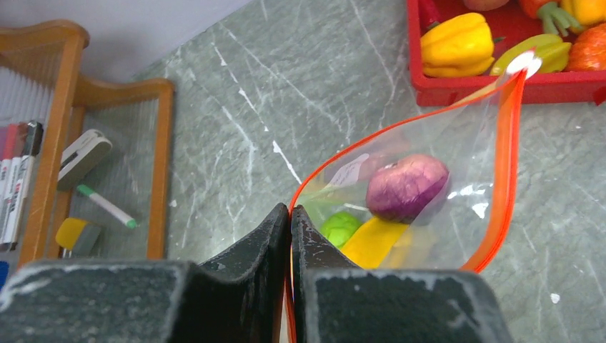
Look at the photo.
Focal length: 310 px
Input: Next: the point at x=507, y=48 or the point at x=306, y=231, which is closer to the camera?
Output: the point at x=306, y=231
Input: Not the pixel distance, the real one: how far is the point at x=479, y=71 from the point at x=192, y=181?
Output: about 434mm
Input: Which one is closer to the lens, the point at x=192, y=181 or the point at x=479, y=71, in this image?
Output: the point at x=479, y=71
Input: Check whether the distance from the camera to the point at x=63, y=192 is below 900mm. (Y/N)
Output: Y
